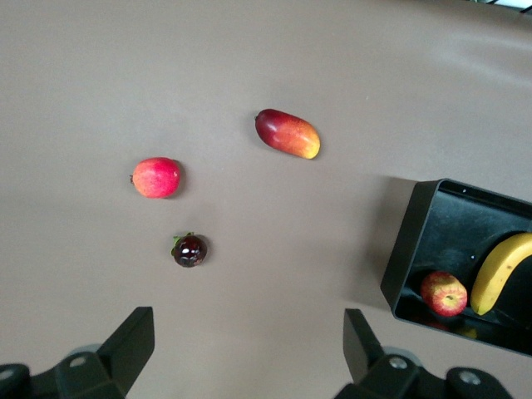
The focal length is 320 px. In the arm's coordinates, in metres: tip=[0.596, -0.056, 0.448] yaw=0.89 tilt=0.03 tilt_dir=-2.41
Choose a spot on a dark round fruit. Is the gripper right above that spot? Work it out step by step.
Dark round fruit: at (189, 249)
Going straight down, the gripper lands at: (271, 216)
Offset right in the image ≈ -0.146 m
Offset up in the image ≈ -0.053 m
Image right, in the arm's axes = (cos(yaw), sin(yaw)) = (cos(0.89), sin(0.89)) = (0.629, 0.777)
Image up, in the arm's axes = (-sin(yaw), cos(yaw)) = (-0.777, 0.629)
Move = offset right · image right + offset up · image up = -0.146 · (0.629, 0.777) + (-0.053) · (-0.777, 0.629) = (-0.051, -0.147) m
Goal = tip + move = (0.596, -0.056) + (-0.051, -0.147) = (0.545, -0.203) m
Length of the move = √((-0.051)² + (-0.147)²) = 0.156 m
Lined up (within 0.02 m)? 0.156 ≥ 0.02, so no
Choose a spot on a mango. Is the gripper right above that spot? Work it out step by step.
Mango: at (288, 134)
Going straight down, the gripper lands at: (271, 216)
Offset right in the image ≈ 0.033 m
Offset up in the image ≈ 0.145 m
Image right, in the arm's axes = (cos(yaw), sin(yaw)) = (cos(0.89), sin(0.89)) = (0.629, 0.777)
Image up, in the arm's axes = (-sin(yaw), cos(yaw)) = (-0.777, 0.629)
Move = offset right · image right + offset up · image up = 0.033 · (0.629, 0.777) + 0.145 · (-0.777, 0.629) = (-0.092, 0.117) m
Goal = tip + move = (0.596, -0.056) + (-0.092, 0.117) = (0.504, 0.061) m
Length of the move = √((-0.092)² + 0.117²) = 0.149 m
Lined up (within 0.02 m)? 0.149 ≥ 0.02, so no
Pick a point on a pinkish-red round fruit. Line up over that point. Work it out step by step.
Pinkish-red round fruit: at (156, 177)
Going straight down, the gripper lands at: (271, 216)
Offset right in the image ≈ -0.191 m
Offset up in the image ≈ 0.078 m
Image right, in the arm's axes = (cos(yaw), sin(yaw)) = (cos(0.89), sin(0.89)) = (0.629, 0.777)
Image up, in the arm's axes = (-sin(yaw), cos(yaw)) = (-0.777, 0.629)
Move = offset right · image right + offset up · image up = -0.191 · (0.629, 0.777) + 0.078 · (-0.777, 0.629) = (-0.181, -0.099) m
Goal = tip + move = (0.596, -0.056) + (-0.181, -0.099) = (0.415, -0.155) m
Length of the move = √((-0.181)² + (-0.099)²) = 0.206 m
Lined up already (within 0.02 m)? 0.206 ≥ 0.02, so no
